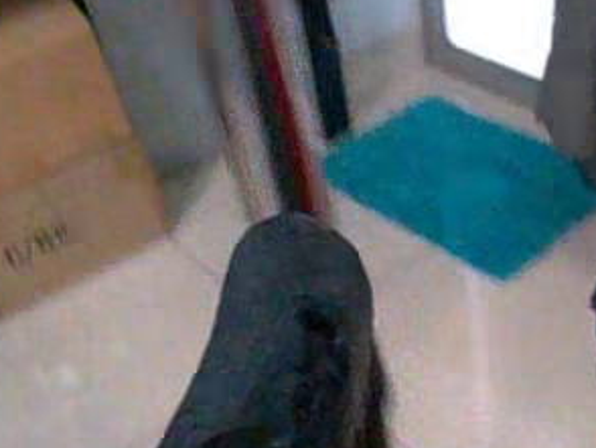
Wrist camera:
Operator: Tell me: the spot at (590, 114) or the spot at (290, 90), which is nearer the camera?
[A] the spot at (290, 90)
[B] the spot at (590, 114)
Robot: [A] the spot at (290, 90)
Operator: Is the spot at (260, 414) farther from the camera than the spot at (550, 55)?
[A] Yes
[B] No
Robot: [B] No
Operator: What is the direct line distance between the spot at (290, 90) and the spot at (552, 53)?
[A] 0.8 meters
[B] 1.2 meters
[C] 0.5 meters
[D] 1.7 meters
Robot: [B] 1.2 meters
